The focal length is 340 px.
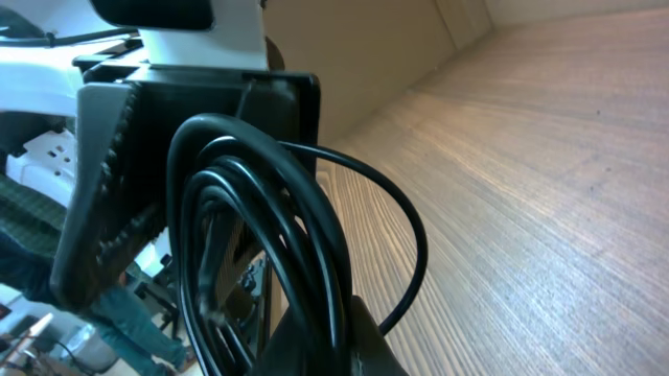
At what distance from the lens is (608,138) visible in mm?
370

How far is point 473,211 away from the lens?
0.410m

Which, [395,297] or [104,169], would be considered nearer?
[104,169]

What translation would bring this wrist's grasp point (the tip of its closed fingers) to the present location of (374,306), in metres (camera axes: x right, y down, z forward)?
(0.050, 0.102, 0.293)

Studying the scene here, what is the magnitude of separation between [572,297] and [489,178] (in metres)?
0.198

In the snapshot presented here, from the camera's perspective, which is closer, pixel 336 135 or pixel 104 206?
pixel 104 206

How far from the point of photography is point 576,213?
324mm

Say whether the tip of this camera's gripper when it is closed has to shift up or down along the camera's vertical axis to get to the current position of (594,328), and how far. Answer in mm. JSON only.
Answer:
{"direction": "down", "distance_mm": 68}

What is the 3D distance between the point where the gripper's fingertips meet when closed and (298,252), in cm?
2.8

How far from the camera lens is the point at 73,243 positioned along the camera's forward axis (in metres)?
0.093

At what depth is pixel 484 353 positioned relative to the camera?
275 millimetres

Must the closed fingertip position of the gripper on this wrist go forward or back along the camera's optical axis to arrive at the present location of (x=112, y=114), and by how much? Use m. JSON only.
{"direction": "forward", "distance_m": 0.021}

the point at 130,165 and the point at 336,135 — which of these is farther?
the point at 336,135

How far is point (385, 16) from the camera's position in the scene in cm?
85.8

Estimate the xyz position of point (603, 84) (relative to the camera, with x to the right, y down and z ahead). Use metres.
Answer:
(0.363, -0.138, 0.447)

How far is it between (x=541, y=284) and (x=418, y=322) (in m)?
0.117

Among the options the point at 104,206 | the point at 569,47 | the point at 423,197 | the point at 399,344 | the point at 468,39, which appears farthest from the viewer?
the point at 468,39

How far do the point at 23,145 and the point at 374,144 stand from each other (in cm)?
59.3

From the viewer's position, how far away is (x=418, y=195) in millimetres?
504

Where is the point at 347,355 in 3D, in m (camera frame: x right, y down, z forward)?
(0.004, 0.037, 0.073)

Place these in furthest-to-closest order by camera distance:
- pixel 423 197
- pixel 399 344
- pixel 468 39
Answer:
pixel 468 39, pixel 423 197, pixel 399 344

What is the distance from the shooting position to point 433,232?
1.392ft

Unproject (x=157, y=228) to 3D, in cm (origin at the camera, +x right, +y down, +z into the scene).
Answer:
(-6.9, 1.6, 13.4)

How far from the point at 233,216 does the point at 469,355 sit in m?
0.268

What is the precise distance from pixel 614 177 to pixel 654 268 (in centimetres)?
11.4

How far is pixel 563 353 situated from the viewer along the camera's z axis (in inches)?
9.55

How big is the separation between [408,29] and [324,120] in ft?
1.047
